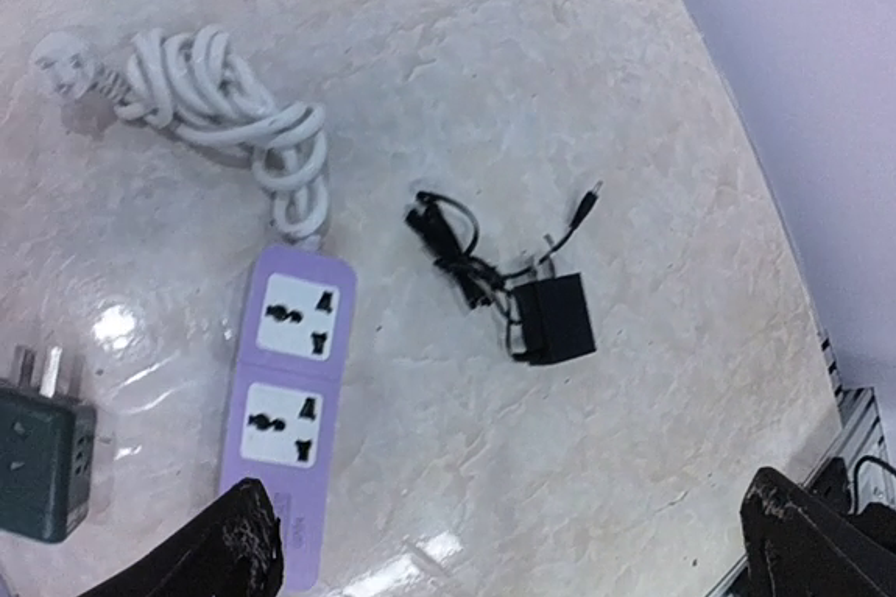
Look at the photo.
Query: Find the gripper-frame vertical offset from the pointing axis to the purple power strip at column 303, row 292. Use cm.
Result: down: 4.0 cm
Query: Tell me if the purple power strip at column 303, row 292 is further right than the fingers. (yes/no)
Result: no
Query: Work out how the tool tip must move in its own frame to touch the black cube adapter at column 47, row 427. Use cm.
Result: left: 17.1 cm / down: 4.3 cm / forward: 4.1 cm
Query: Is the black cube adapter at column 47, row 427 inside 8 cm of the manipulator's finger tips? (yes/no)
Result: no
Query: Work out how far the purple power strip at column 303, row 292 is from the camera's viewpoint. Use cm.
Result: about 23.8 cm
